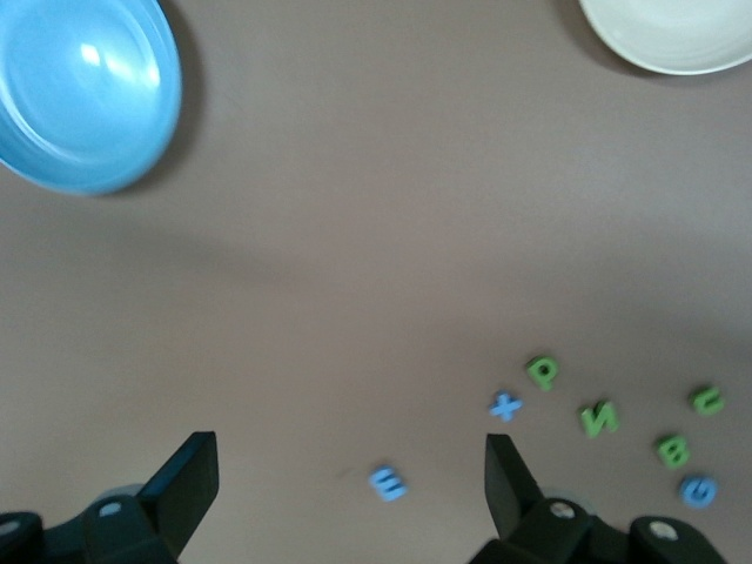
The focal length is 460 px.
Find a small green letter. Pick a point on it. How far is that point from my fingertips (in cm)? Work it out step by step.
Where the fingertips would meet: at (351, 459), depth ≈ 16.4 cm
Small green letter: at (542, 369), depth ≈ 44.9 cm
Forward = object depth - fingertip depth = 44.9 - 16.4 = 28.5 cm
Right of the fingertips ≈ 17.1 cm
Down from the fingertips ≈ 1.9 cm
Distance = sqrt(forward^2 + right^2 + down^2) = sqrt(28.5^2 + 17.1^2 + 1.9^2) = 33.3 cm
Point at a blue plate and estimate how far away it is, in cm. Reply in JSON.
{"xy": [89, 67], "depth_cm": 38.6}
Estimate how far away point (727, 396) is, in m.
0.449
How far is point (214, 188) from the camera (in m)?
0.414
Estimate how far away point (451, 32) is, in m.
0.375
